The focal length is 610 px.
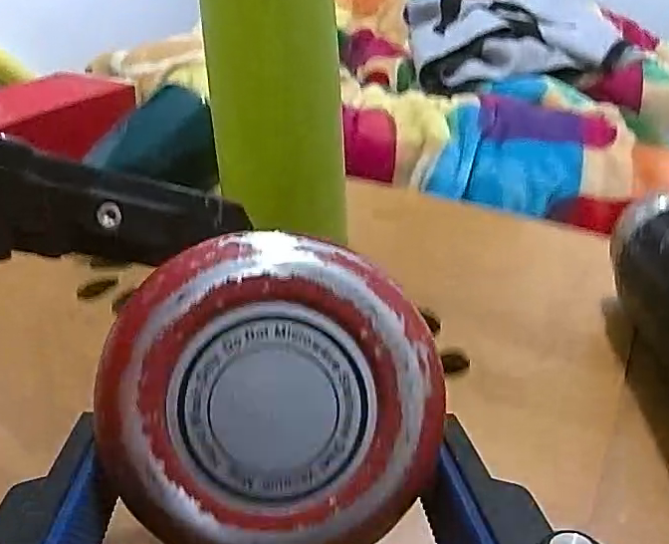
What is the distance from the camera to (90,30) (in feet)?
5.120

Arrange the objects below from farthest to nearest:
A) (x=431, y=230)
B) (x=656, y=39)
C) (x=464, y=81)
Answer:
(x=656, y=39), (x=464, y=81), (x=431, y=230)

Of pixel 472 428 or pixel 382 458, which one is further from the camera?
pixel 472 428

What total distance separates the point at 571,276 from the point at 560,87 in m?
0.464

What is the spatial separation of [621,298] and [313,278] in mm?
223

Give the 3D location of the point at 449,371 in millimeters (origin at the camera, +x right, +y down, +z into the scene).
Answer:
(49, 42, 257)

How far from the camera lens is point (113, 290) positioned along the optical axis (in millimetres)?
315

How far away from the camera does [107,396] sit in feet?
0.296

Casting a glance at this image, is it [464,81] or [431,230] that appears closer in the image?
[431,230]

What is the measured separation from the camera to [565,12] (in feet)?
2.838

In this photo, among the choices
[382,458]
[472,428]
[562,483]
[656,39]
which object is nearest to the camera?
[382,458]

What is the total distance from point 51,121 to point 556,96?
57.4 centimetres

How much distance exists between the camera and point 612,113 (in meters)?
0.612

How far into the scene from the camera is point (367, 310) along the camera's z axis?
0.315ft

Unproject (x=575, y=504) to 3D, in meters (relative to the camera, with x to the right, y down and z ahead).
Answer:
(0.087, 0.081, 0.195)

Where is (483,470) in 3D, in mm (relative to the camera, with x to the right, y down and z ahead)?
(25, 33, 97)

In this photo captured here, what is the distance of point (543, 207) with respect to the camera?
533 millimetres

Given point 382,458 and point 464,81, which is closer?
point 382,458

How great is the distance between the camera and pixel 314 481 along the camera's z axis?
3.50 inches

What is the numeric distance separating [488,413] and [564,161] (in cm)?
37.4

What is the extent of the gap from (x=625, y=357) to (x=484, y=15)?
693 mm

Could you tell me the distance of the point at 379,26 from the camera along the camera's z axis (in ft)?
3.571

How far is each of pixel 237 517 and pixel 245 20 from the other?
21.9cm
